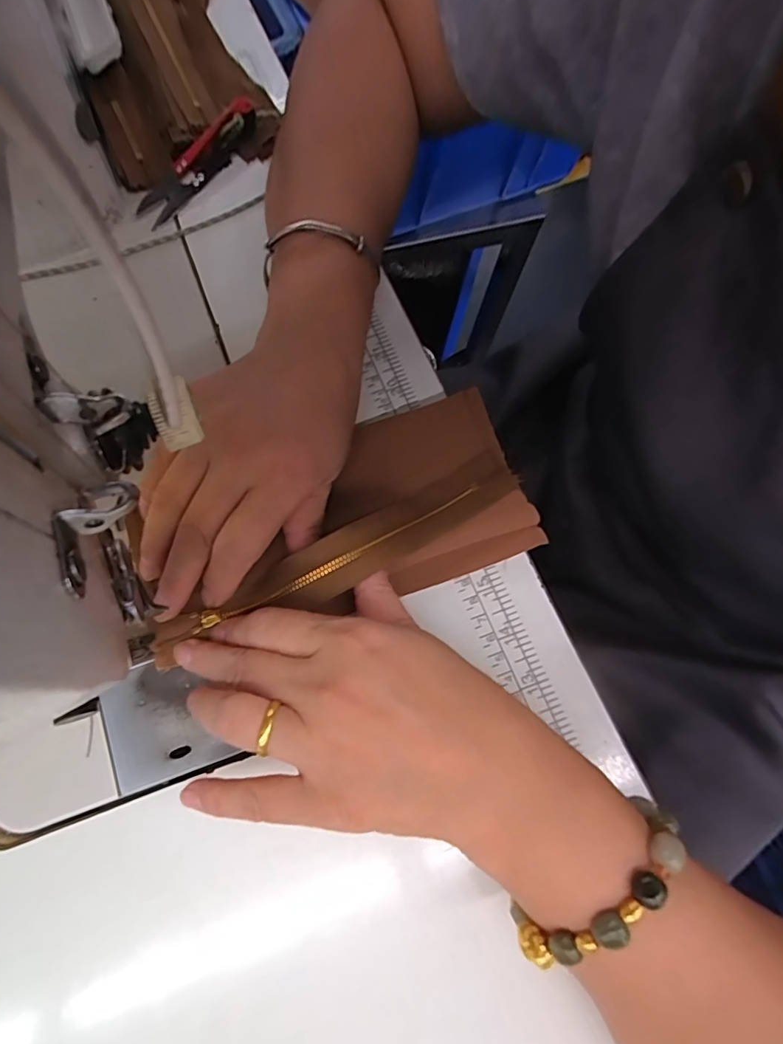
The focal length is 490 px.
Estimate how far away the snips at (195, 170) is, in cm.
33.4
